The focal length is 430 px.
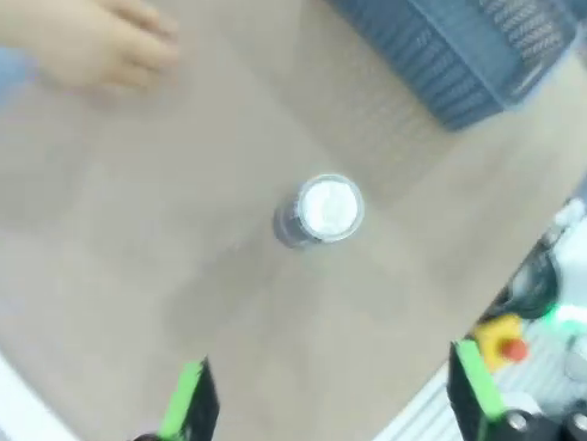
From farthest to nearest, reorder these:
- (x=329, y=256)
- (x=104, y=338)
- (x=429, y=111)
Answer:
(x=429, y=111) → (x=329, y=256) → (x=104, y=338)

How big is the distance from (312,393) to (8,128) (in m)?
0.469

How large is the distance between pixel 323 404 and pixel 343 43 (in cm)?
43.7

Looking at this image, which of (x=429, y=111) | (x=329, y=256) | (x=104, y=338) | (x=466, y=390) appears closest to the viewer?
(x=466, y=390)

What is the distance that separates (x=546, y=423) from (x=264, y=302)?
0.390 m

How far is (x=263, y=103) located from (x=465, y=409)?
0.430 m

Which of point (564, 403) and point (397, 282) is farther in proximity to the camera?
point (564, 403)

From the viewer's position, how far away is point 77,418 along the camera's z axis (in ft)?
1.319

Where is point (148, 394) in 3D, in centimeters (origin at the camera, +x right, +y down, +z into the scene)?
(-15.9, 18.6, 42.4)

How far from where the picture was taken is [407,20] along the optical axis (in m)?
0.422

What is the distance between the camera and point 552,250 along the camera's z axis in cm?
68.2

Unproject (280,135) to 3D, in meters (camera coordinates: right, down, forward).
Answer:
(-0.016, -0.097, 0.486)

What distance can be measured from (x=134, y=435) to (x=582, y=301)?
2.348ft

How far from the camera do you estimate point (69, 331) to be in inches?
16.36

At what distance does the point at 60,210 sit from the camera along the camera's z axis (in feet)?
1.408

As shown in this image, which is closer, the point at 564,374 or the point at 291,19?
the point at 291,19

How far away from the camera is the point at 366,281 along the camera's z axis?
0.488 m

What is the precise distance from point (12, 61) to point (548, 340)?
95.3 cm

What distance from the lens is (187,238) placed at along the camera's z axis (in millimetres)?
454

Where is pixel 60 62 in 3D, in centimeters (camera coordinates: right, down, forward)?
(-18.5, -12.6, 29.3)

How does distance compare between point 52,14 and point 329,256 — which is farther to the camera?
point 329,256

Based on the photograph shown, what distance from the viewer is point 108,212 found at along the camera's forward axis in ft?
1.444

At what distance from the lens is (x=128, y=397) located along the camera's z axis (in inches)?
16.48
